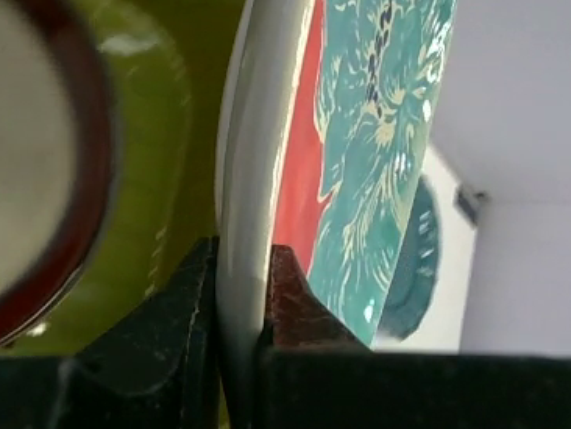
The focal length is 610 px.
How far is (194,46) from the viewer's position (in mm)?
402

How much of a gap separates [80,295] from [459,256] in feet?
2.348

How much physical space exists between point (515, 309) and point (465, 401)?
1040mm

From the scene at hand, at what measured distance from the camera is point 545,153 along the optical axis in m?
0.891

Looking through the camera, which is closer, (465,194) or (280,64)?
(280,64)

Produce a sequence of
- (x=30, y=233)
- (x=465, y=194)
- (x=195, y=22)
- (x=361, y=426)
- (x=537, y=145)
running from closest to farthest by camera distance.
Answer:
1. (x=361, y=426)
2. (x=30, y=233)
3. (x=195, y=22)
4. (x=537, y=145)
5. (x=465, y=194)

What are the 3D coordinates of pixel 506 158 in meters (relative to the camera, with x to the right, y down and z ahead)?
(0.336, -0.086, 0.938)

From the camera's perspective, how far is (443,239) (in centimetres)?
91.0

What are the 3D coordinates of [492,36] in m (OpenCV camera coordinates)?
(0.231, -0.199, 0.680)

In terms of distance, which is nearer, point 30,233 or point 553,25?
point 30,233

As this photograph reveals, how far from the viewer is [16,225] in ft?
0.934

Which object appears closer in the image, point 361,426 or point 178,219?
point 361,426

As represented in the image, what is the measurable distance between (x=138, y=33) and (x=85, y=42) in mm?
84

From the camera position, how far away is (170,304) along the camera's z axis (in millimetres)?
101

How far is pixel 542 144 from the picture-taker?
870 millimetres

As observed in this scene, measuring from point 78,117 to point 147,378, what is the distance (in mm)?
267

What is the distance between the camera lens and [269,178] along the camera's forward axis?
0.097m

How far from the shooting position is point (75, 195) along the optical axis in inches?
12.22

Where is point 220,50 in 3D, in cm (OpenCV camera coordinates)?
(-4.3, -10.7, 39.6)

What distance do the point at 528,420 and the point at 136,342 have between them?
0.062 meters

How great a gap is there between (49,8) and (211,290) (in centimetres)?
24.1

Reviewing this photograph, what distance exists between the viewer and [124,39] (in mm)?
381

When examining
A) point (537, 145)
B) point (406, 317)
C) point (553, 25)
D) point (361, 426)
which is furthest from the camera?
point (537, 145)
